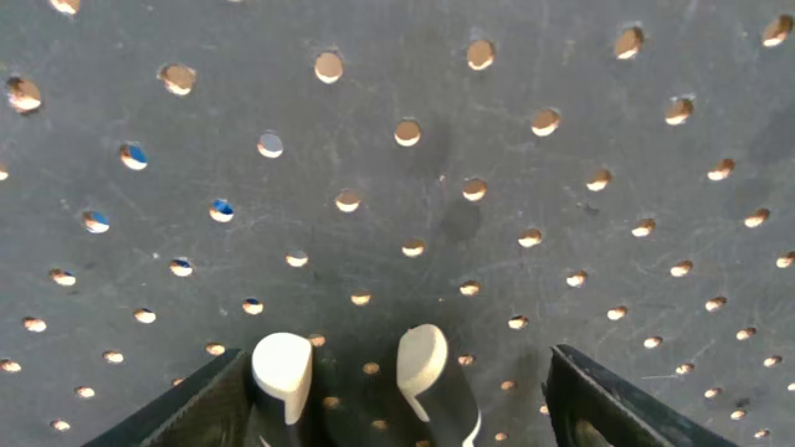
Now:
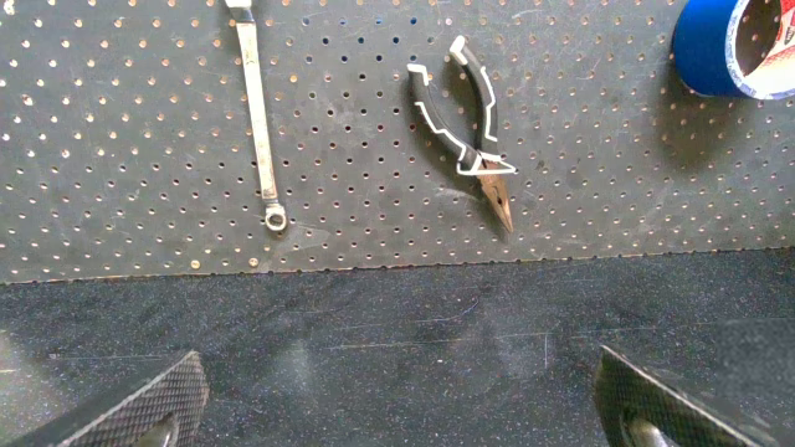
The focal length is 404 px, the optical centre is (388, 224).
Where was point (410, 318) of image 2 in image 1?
out of view
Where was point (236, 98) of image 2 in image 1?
out of view
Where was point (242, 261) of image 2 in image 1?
out of view
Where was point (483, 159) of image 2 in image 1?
out of view
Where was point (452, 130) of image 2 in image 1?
out of view
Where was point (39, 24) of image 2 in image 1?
out of view
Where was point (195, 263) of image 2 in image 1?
out of view
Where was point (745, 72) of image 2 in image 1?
out of view
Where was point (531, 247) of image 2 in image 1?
out of view
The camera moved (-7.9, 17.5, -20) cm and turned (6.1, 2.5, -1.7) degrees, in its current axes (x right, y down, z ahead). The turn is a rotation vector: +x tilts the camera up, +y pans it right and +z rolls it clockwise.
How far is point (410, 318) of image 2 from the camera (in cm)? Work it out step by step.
In image 1: out of view, so can't triangulate
Estimated depth ≈ 32.5 cm
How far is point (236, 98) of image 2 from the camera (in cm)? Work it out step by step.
In image 1: out of view, so can't triangulate
Estimated depth ≈ 30.8 cm
